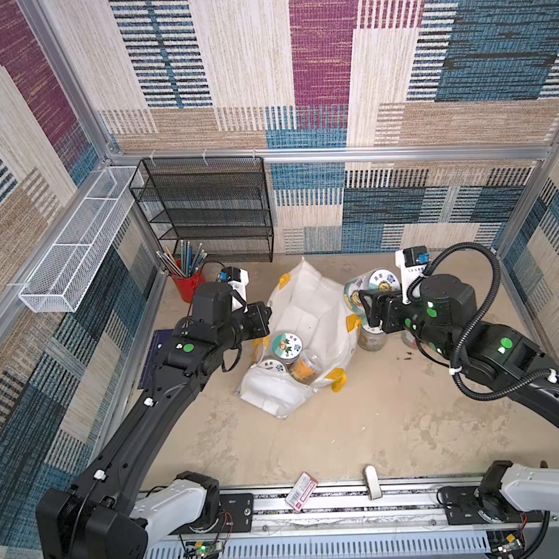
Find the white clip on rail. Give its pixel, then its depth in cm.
(373, 485), 76.0 cm
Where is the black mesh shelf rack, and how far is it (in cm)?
(218, 208), 111.5 cm
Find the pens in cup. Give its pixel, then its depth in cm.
(185, 264), 106.4 cm
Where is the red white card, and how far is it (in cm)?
(301, 491), 76.9 cm
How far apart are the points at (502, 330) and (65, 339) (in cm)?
88.1
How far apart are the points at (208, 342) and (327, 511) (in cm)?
47.8
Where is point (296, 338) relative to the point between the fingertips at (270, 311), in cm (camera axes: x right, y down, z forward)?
4.8, 8.0, 14.2
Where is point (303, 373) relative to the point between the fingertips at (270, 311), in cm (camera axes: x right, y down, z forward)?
7.0, 15.5, 7.9
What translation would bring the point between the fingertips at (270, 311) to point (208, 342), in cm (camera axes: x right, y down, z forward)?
-7.3, 3.8, -20.3
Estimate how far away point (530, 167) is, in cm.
102.5
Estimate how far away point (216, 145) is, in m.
0.948
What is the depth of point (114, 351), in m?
0.978
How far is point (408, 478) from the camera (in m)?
0.817
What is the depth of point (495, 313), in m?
1.080
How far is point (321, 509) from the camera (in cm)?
76.6
